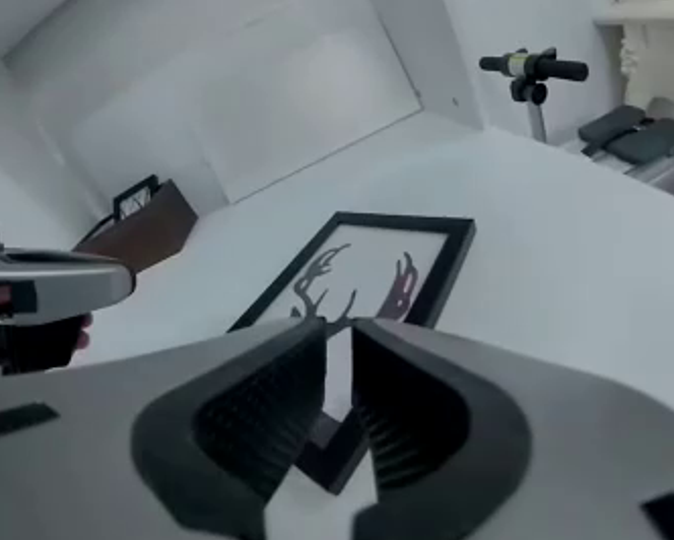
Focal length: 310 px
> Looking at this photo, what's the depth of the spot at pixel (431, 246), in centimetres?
The camera is 24.0 cm from the spot at pixel (431, 246).
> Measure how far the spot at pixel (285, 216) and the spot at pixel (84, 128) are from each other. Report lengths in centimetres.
Around 46.4 cm.
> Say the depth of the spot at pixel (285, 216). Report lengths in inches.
I'd estimate 16.7 in.
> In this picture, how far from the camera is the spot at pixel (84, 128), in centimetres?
45.7 cm from the camera.
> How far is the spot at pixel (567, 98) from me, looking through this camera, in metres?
The spot at pixel (567, 98) sits about 0.574 m away.
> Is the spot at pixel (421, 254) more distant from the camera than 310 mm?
No
